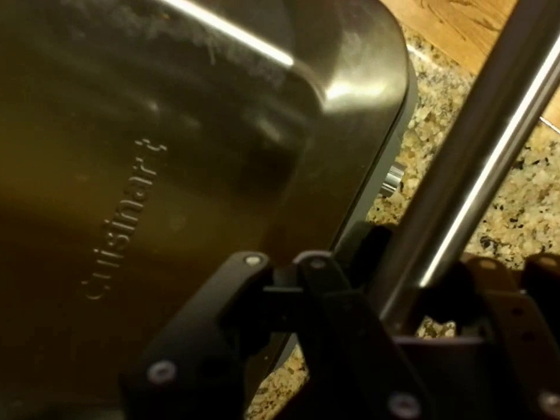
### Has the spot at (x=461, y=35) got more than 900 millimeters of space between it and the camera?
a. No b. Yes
b

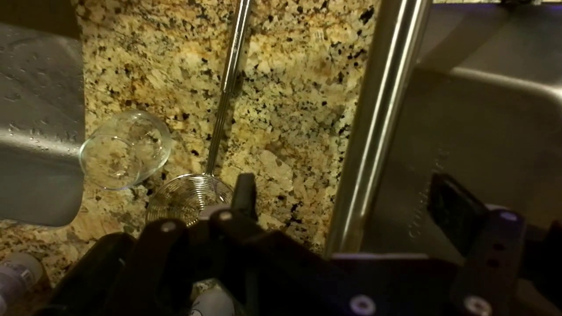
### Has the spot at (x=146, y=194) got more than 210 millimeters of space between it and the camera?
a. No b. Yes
b

